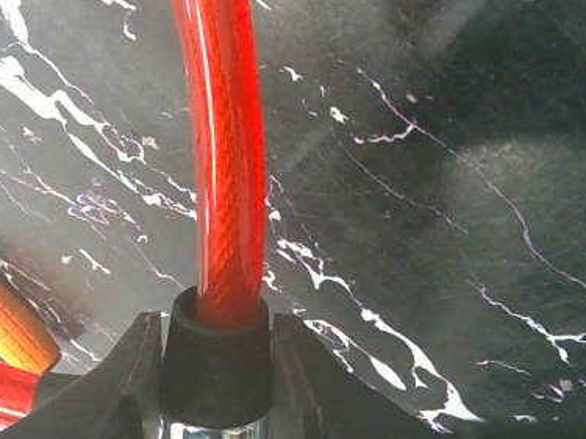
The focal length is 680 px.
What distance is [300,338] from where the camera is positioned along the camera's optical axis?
0.123m

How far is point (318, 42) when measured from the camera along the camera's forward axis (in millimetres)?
142

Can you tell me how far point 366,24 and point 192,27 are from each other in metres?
0.039

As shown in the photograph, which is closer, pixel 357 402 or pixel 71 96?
pixel 357 402

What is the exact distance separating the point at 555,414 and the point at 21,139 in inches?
7.48

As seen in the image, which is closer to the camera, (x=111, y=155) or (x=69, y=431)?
(x=69, y=431)

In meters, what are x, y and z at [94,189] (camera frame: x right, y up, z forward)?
(-0.069, 0.010, 0.229)

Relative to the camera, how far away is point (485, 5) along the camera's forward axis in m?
0.119

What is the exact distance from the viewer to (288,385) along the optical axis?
104 millimetres

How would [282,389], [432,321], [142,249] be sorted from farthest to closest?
[142,249]
[432,321]
[282,389]

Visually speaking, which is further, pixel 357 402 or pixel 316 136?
pixel 316 136

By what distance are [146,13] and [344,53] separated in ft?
0.170

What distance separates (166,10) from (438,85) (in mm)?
65

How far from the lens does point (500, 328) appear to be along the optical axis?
0.173 meters

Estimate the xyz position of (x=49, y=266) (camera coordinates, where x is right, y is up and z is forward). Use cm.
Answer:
(-11.1, -2.1, 29.7)

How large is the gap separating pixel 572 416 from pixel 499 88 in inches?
3.92

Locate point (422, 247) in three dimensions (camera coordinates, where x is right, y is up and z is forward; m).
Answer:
(0.031, -0.007, 0.168)

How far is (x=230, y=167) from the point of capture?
0.120m

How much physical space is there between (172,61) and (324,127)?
42 millimetres

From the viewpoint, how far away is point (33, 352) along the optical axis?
13.40 inches

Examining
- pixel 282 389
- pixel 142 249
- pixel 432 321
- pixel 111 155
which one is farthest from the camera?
pixel 142 249

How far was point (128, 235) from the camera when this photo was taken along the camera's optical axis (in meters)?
0.239

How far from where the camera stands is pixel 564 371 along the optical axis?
172 mm
